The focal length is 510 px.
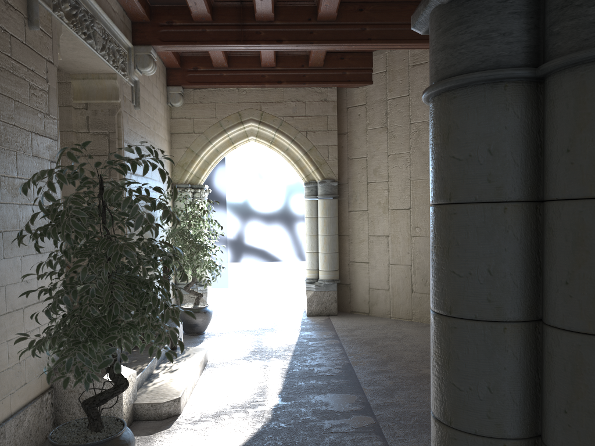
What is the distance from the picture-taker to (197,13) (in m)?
4.68

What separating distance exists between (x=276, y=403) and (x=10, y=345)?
171 centimetres

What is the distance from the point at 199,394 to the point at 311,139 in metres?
3.87

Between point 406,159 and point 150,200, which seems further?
point 406,159

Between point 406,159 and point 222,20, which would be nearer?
point 222,20

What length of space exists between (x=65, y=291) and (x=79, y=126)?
9.04ft

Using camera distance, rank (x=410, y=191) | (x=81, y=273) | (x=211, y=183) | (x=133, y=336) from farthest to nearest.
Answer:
(x=211, y=183) > (x=410, y=191) > (x=133, y=336) > (x=81, y=273)

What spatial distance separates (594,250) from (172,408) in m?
2.97

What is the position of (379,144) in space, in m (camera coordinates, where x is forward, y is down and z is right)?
(6.42, -1.27, 1.03)

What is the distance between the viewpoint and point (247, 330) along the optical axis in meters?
5.92

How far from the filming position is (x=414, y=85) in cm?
606

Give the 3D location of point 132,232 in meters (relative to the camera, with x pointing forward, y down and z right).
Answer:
(4.75, -0.14, -1.53)

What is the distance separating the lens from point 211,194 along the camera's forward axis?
8.44m

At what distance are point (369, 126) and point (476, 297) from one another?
5.76m

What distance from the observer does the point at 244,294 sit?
28.7 ft

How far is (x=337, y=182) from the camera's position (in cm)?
660

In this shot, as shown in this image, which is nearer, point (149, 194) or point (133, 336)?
point (149, 194)

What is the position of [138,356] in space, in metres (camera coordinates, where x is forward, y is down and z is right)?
(4.06, 0.86, -1.25)

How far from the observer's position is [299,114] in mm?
6571

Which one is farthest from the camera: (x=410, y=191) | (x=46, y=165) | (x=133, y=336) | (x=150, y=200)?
(x=410, y=191)

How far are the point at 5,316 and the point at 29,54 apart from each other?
4.73 feet

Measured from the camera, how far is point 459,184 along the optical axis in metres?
1.02

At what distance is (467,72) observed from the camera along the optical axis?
996mm
